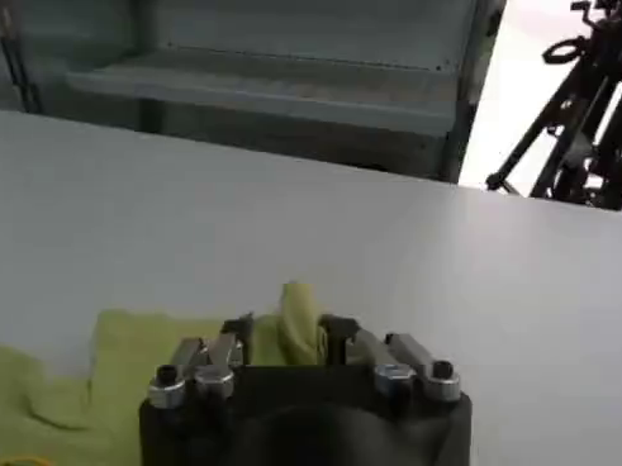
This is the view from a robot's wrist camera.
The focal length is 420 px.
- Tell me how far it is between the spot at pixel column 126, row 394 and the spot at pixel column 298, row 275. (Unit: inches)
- 5 inches
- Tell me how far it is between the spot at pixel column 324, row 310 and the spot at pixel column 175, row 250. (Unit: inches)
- 4 inches
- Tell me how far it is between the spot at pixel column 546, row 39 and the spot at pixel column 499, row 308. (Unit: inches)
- 41 inches
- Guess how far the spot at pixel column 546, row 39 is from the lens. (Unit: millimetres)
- 1032 millimetres
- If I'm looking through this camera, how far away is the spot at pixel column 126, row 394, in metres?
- 0.18 metres
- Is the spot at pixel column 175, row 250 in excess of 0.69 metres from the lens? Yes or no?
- no
